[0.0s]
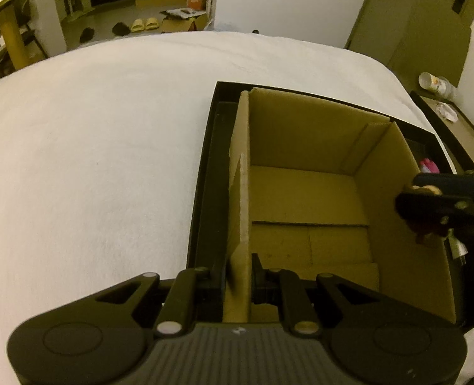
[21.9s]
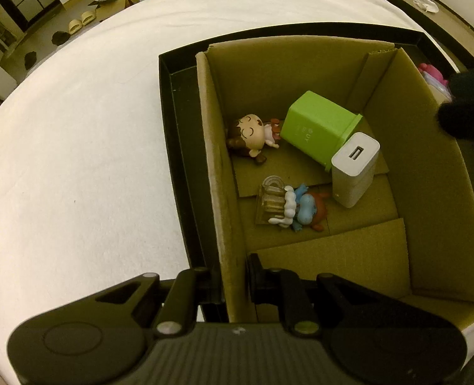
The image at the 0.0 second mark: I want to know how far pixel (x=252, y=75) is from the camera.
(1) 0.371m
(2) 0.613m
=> 1
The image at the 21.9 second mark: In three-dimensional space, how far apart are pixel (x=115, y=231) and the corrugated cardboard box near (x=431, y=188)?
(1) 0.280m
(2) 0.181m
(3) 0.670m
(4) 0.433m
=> 1
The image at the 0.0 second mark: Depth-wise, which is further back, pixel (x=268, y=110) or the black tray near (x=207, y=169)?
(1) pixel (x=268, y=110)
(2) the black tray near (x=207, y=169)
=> 2
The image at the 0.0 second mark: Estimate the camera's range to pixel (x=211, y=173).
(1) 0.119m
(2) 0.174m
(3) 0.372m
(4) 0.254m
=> 4
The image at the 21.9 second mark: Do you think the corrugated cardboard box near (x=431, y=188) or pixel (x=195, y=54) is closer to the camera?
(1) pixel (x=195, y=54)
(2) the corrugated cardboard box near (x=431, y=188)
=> 2
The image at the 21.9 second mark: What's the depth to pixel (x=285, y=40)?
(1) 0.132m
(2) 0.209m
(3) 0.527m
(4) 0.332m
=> 1
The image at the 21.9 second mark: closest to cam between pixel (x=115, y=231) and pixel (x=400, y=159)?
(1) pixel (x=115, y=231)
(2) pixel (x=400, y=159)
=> 2
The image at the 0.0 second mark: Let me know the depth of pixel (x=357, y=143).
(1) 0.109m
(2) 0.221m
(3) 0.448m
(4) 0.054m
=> 2
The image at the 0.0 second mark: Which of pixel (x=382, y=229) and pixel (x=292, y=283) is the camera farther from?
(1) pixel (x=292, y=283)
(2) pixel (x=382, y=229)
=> 2
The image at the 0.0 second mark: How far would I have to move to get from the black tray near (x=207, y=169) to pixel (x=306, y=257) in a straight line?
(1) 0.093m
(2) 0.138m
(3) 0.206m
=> 2
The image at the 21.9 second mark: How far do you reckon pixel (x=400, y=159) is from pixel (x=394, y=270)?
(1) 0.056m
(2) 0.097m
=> 2
